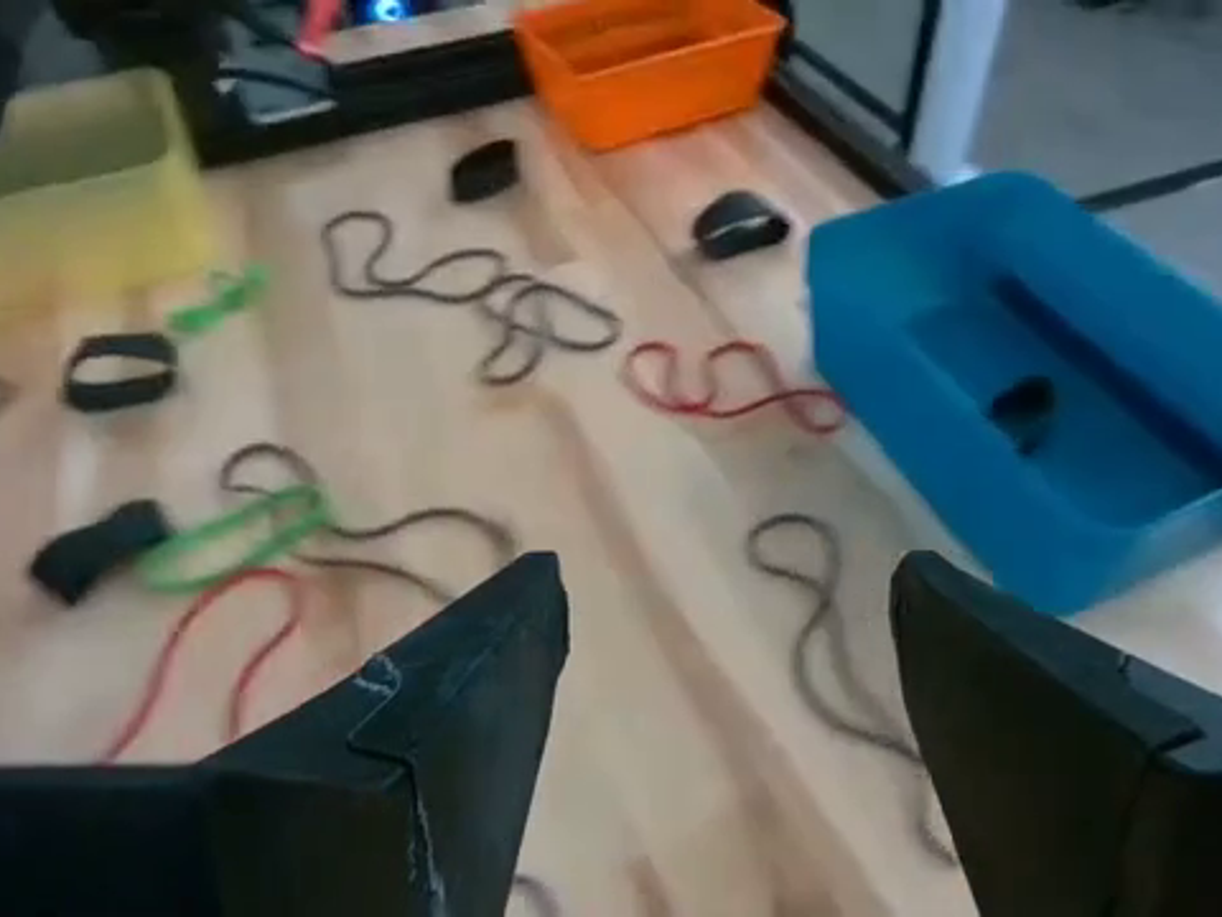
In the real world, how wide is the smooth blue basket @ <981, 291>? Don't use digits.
nineteen centimetres
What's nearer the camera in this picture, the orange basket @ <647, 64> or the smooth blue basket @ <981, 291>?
the smooth blue basket
